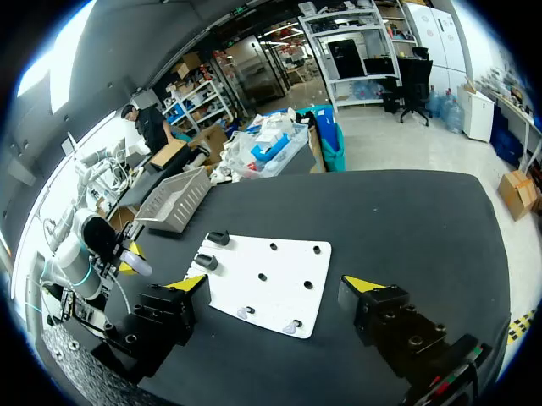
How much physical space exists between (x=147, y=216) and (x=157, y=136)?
1545 millimetres

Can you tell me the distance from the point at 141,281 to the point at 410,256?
704mm

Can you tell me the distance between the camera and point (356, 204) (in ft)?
1.06

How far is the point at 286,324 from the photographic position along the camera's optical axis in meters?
0.22

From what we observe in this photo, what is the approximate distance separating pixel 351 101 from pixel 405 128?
1.10 metres

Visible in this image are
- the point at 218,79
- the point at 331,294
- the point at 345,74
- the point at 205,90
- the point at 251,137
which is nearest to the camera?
the point at 331,294

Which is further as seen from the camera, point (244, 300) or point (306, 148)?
point (306, 148)

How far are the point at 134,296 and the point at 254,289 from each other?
45.9cm

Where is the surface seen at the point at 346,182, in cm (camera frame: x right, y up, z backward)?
(16.0, 6.7, -37.0)

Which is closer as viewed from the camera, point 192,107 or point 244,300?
point 244,300

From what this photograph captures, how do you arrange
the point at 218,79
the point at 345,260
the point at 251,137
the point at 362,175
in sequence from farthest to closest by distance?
the point at 218,79
the point at 251,137
the point at 362,175
the point at 345,260

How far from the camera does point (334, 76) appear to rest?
2.10 meters

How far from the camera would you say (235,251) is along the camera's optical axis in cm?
35.5

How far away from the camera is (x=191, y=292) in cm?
7.7

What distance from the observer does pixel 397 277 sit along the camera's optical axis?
205 mm

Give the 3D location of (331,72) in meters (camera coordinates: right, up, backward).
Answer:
(0.895, 2.217, -2.072)

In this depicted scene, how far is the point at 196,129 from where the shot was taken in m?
3.62

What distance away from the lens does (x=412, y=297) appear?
6.85 inches

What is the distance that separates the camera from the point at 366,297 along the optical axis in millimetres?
67

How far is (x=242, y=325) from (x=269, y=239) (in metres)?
0.17

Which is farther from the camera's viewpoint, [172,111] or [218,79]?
[172,111]

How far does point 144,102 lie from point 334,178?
5.55 m

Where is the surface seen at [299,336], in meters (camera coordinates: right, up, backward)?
(0.034, -0.173, -0.204)
